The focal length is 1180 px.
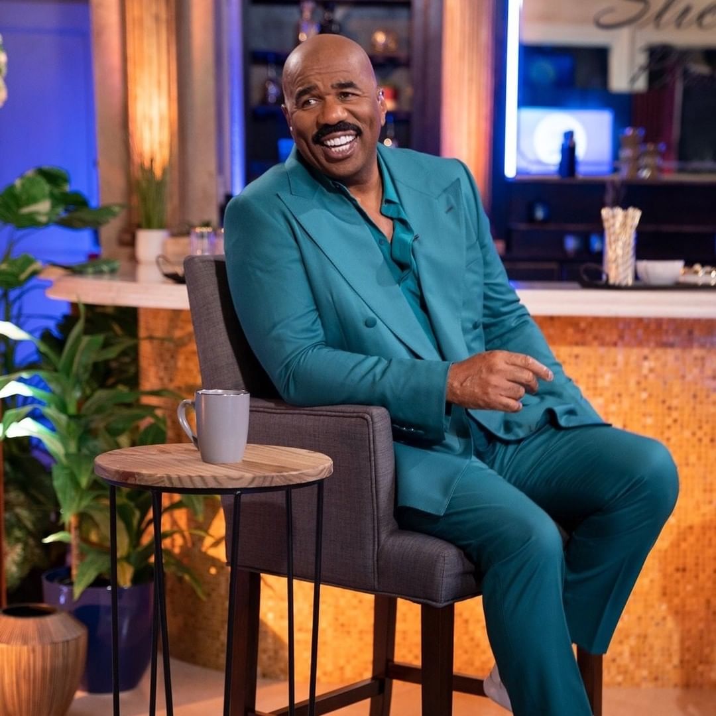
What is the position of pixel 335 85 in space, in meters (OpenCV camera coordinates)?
(-0.04, -0.52, 2.24)

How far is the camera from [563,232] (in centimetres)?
733

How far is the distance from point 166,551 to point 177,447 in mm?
1290

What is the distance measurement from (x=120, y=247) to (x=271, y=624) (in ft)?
13.0

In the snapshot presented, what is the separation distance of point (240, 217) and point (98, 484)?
1209 millimetres

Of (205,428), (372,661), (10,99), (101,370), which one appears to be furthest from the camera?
(10,99)

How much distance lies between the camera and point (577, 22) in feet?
25.3

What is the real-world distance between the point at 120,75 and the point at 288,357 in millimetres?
4894

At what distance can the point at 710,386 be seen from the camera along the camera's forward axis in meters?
3.05

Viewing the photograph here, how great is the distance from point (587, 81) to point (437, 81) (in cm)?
99

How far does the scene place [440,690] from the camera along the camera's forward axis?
6.42ft

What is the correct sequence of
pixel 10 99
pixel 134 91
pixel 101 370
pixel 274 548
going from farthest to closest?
pixel 10 99, pixel 134 91, pixel 101 370, pixel 274 548

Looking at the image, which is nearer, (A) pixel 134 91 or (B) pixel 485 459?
(B) pixel 485 459

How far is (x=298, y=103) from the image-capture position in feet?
7.45

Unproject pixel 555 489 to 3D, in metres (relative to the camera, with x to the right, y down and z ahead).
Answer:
(0.37, 0.24, 2.19)

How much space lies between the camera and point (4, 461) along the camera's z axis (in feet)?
12.4

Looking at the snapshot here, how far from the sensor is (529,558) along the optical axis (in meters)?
1.92

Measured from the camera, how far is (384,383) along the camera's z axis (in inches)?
81.2

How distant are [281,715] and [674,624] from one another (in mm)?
1318

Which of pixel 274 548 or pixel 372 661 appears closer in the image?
pixel 274 548

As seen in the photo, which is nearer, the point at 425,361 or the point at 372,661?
the point at 425,361

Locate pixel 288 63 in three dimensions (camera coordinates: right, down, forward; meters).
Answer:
(-0.13, -0.57, 2.28)

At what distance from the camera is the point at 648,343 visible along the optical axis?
3.04m
